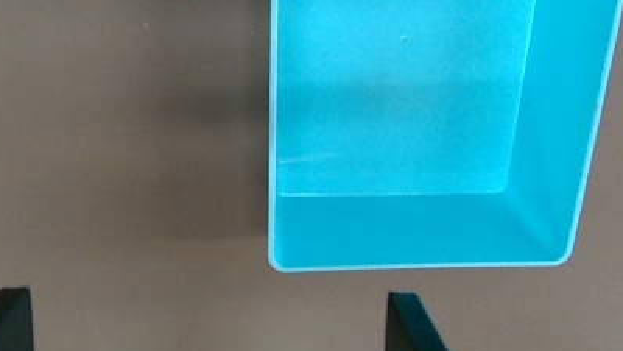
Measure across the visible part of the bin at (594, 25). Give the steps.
True span ~ 25.4 cm
Edge pixels: (271, 49), (612, 53)
Span in the image = sqrt((612 - 271)**2 + (53 - 49)**2) = 341 px
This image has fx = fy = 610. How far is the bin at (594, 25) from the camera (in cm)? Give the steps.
Depth = focal length * true span / span in the image = 610 * 25.4 / 341 = 45.4 cm
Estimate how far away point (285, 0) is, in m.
0.500
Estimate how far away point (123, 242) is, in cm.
57.1
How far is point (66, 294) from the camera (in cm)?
58.8
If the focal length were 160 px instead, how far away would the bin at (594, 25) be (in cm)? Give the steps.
Depth = focal length * true span / span in the image = 160 * 25.4 / 341 = 11.9 cm
